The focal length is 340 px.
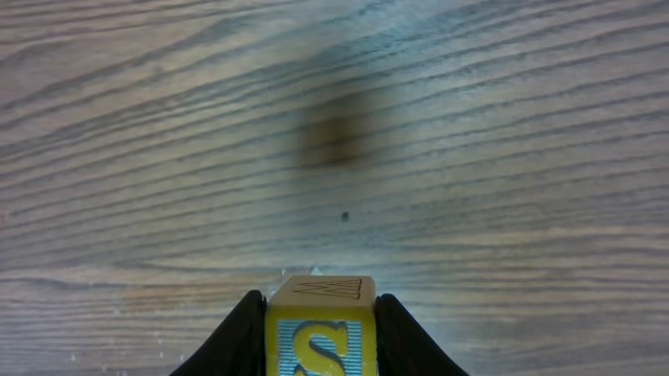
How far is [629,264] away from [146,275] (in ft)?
0.88

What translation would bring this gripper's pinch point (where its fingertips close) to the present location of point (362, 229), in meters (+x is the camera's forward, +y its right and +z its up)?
(0.088, 0.017, 0.012)

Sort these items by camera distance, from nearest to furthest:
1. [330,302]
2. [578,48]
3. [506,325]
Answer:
[330,302] < [578,48] < [506,325]

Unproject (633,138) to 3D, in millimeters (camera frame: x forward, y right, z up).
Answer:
(162, 146, 23)

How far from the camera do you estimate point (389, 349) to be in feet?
0.24

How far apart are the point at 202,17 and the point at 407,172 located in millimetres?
125

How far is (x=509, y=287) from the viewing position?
7.33 inches

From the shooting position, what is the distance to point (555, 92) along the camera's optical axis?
159 millimetres

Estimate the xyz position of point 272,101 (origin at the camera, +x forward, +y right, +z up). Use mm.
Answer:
(168, -29, 42)

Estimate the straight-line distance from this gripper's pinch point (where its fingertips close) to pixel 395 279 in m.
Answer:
0.10

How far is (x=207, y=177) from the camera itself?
0.591 ft

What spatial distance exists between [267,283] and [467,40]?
0.16 meters

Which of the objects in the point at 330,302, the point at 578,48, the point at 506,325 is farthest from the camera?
the point at 506,325

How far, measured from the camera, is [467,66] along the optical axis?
15.9 cm

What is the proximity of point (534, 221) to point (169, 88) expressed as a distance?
199 millimetres

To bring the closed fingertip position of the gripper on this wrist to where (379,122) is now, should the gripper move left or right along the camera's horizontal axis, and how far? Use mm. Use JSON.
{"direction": "right", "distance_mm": 24}

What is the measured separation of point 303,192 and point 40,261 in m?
0.17

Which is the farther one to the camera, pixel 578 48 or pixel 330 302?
pixel 578 48

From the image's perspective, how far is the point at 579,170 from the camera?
16.8 centimetres

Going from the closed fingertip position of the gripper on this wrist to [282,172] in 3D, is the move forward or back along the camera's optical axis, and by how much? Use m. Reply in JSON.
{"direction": "forward", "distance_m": 0.082}

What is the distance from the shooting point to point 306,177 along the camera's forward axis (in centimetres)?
17.7

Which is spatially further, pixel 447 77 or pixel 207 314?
pixel 207 314

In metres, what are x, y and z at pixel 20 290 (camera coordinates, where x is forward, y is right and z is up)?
(0.206, -0.190, -0.064)

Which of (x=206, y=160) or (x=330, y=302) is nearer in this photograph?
(x=330, y=302)

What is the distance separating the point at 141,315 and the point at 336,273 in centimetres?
12.3

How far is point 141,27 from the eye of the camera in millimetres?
162

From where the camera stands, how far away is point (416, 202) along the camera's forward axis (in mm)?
177
